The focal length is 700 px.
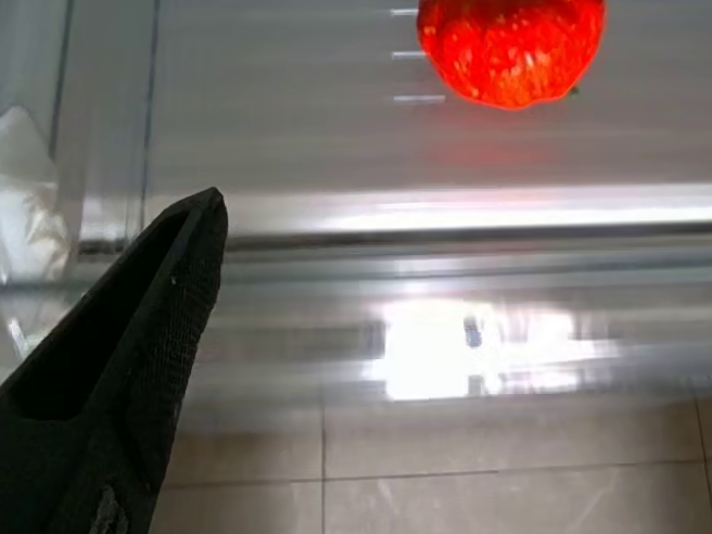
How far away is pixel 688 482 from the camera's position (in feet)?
3.491

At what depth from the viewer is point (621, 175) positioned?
13.16 inches

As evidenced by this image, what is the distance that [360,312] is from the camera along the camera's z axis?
372 mm

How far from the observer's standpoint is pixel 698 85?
0.330 m

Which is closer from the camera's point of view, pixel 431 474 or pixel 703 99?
pixel 703 99

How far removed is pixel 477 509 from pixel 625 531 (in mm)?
228

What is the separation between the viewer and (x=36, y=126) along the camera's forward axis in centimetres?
32.2

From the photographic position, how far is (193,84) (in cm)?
32.9

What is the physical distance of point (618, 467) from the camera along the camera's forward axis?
107.9cm

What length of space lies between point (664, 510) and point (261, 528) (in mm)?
614

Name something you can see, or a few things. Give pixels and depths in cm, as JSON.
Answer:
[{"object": "ribbed orange-red fruit", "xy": [512, 12], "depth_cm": 26.6}]

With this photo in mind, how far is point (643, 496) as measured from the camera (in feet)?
3.497

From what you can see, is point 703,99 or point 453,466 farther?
point 453,466

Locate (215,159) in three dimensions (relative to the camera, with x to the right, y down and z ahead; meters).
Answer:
(-0.064, -0.050, 0.333)

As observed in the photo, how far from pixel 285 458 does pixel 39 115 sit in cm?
88.5

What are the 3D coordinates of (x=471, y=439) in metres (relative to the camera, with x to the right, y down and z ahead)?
(0.180, 0.267, 1.105)

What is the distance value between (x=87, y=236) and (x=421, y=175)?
0.160m
